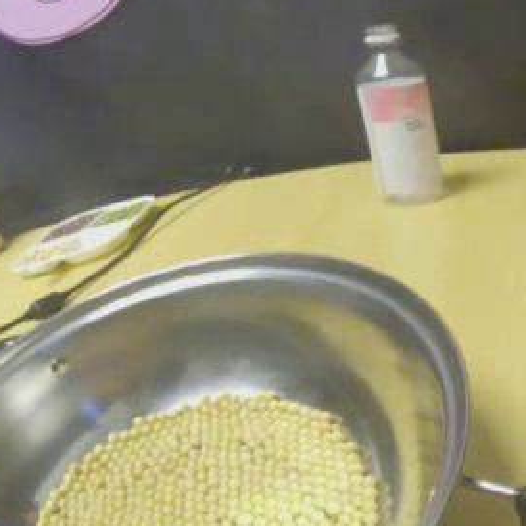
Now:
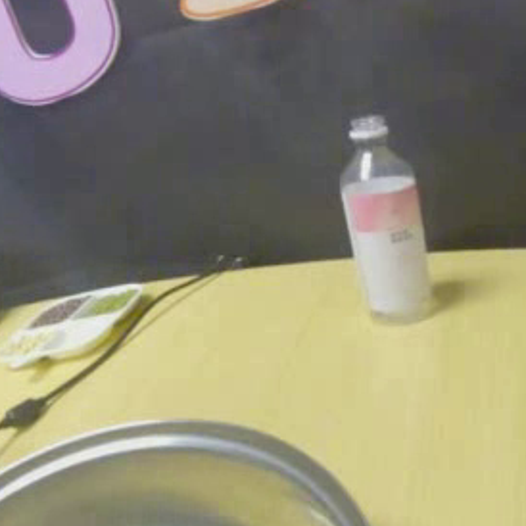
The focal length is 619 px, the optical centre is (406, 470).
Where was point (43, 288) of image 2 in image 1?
[48, 215]
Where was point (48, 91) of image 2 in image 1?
[55, 29]
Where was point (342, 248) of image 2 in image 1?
[354, 147]
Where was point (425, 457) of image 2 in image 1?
[458, 301]
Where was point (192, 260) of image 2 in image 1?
[199, 176]
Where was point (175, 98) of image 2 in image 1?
[184, 27]
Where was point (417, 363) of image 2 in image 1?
[435, 236]
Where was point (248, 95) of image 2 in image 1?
[257, 19]
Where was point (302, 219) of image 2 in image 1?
[307, 134]
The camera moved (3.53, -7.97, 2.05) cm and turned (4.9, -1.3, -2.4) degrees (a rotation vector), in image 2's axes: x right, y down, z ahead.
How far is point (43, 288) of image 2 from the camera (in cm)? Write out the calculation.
In image 1: (48, 215)
Lens distortion: too large to triangulate
Depth by eye ≈ 75.0 cm
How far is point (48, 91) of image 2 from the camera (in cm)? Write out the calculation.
In image 1: (55, 29)
Lens distortion: too large to triangulate
Depth by eye ≈ 51.1 cm
